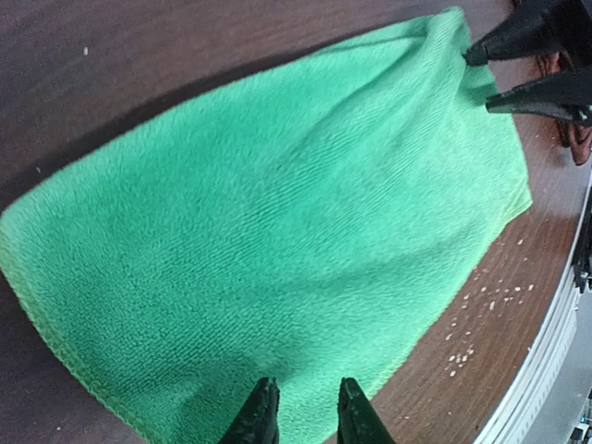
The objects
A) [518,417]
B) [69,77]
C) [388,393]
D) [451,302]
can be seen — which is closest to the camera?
[69,77]

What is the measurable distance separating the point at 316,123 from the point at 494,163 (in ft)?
0.450

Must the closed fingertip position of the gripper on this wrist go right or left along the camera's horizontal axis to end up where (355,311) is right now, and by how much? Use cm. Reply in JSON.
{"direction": "right", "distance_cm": 2.1}

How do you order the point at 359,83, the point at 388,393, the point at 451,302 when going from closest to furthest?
the point at 359,83 < the point at 388,393 < the point at 451,302

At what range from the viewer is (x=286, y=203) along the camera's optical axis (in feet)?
0.398

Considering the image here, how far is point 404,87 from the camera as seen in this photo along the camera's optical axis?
14.3 cm

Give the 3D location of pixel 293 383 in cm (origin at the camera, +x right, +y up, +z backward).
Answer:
(-0.4, -6.2, -11.7)

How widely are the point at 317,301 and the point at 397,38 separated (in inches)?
5.83

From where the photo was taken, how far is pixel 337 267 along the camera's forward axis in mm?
130

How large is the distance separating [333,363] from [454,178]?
0.122m

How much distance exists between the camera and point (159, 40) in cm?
10.8

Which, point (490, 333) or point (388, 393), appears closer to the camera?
point (388, 393)

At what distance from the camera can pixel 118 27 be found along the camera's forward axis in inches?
3.90

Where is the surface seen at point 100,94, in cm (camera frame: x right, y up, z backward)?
(-8.1, 5.5, -9.8)

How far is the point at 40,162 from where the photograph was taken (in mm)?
88

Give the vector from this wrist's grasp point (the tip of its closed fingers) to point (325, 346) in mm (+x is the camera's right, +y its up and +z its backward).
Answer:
(8, 6, -29)

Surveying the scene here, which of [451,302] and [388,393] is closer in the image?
[388,393]

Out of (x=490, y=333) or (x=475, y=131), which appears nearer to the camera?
(x=475, y=131)

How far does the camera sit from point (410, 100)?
0.147 metres

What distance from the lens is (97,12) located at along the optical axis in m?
0.094

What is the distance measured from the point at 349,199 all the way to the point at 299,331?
60 millimetres

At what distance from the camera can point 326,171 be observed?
0.419 feet

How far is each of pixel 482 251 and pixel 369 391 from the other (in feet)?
0.367

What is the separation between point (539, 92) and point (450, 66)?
0.059 m

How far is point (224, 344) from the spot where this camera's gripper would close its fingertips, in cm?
3.5

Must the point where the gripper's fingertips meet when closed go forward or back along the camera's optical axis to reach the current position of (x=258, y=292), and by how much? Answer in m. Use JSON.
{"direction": "forward", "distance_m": 0.022}

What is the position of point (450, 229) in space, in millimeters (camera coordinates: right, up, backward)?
(82, 1, -162)
